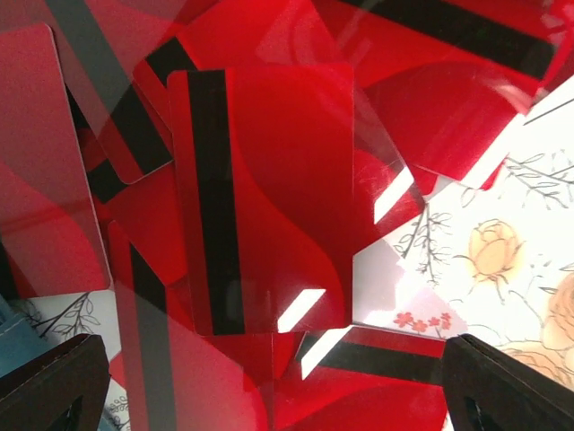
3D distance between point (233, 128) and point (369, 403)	4.3 in
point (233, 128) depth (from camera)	4.6 in
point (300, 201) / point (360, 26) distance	2.2 in
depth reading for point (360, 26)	4.6 in
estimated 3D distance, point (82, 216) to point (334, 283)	3.4 in
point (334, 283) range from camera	5.1 in
